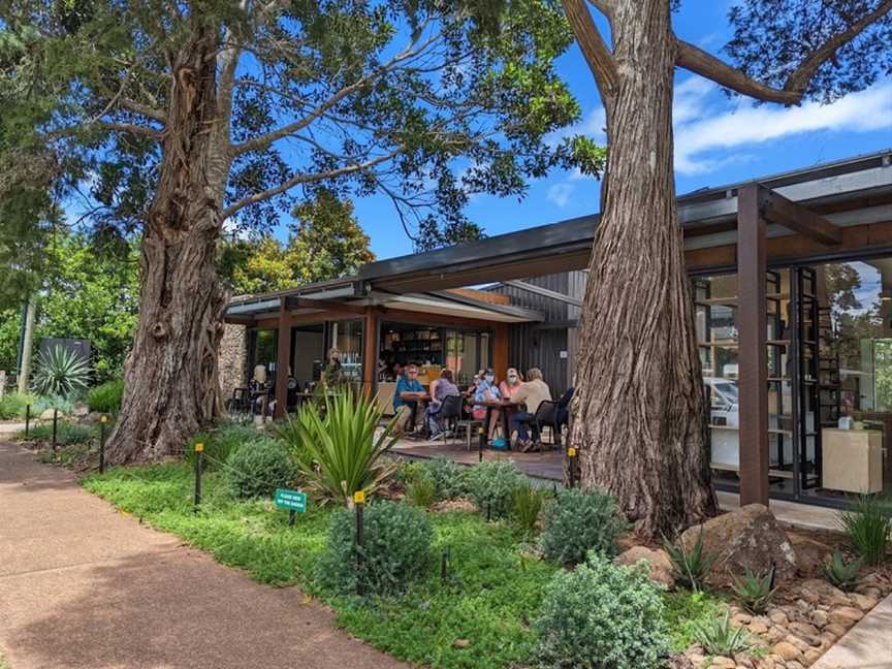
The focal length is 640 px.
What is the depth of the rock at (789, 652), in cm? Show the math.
Opposite edges: (776, 643), (799, 660)
Actual span ≈ 12.6 cm
Apparent span = √((799 - 776)² + (660 - 643)²) = 29 px
Depth = focal length × actual span / apparent span = 640 × 12.6 / 29 = 278.1 cm
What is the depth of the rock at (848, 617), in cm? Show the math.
Opposite edges: (828, 617), (862, 617)
Actual span ≈ 17.4 cm
Apparent span = 862 - 828 = 34 px
Depth = focal length × actual span / apparent span = 640 × 17.4 / 34 = 327.5 cm
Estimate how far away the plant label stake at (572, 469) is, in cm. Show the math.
Opposite edges: (571, 446), (571, 487)
Actual span ≈ 30.8 cm
Apparent span = 487 - 446 = 41 px
Depth = focal length × actual span / apparent span = 640 × 30.8 / 41 = 480.8 cm
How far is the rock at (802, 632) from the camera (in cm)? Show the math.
Opposite edges: (788, 625), (821, 643)
Actual span ≈ 18.5 cm
Apparent span = √((821 - 788)² + (643 - 625)²) = 38 px
Depth = focal length × actual span / apparent span = 640 × 18.5 / 38 = 311.6 cm
